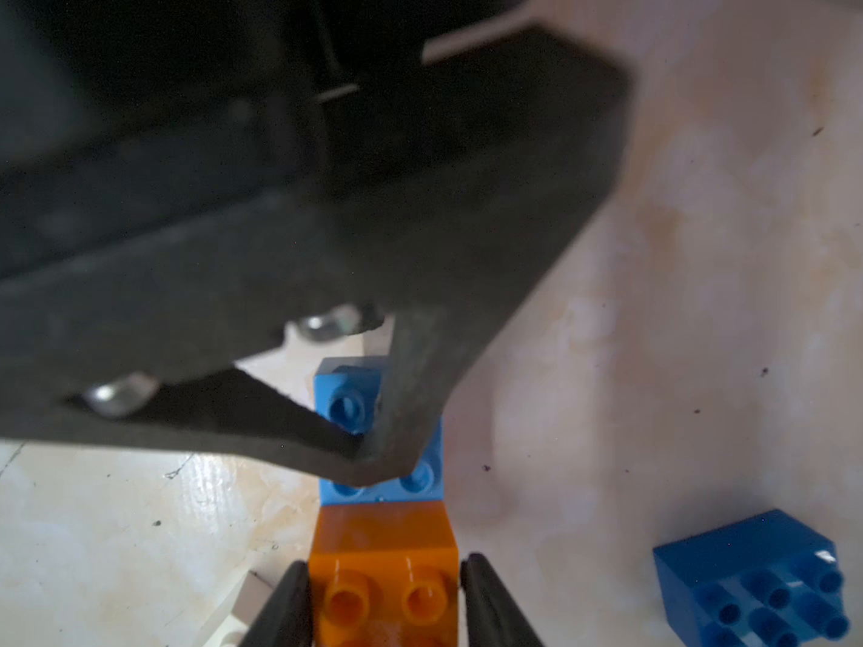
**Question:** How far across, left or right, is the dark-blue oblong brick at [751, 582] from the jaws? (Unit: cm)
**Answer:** 11.9 cm to the right

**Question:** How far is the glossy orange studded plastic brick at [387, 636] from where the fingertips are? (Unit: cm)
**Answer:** 1.0 cm

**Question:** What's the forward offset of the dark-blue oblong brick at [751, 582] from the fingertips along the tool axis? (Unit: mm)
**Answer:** 27 mm

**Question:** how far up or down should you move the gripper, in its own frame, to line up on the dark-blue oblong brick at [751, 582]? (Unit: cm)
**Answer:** 3.6 cm down

